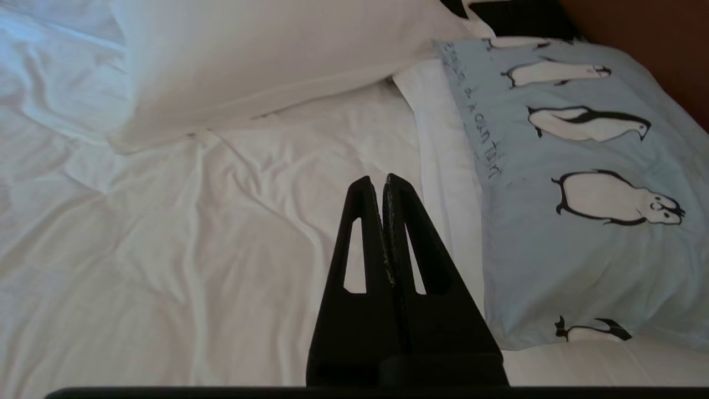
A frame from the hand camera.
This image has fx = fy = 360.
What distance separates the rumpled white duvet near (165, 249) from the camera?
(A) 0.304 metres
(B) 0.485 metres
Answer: (B) 0.485 metres
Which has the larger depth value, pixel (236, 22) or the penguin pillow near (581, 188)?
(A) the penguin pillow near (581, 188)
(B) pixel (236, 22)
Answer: (B) pixel (236, 22)
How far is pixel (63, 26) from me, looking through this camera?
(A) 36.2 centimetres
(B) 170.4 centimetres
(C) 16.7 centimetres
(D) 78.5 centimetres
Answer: (D) 78.5 centimetres
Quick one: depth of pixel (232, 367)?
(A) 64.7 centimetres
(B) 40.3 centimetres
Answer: (B) 40.3 centimetres
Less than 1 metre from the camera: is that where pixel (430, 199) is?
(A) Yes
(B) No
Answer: (A) Yes
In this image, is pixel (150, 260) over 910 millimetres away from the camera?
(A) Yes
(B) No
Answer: (B) No
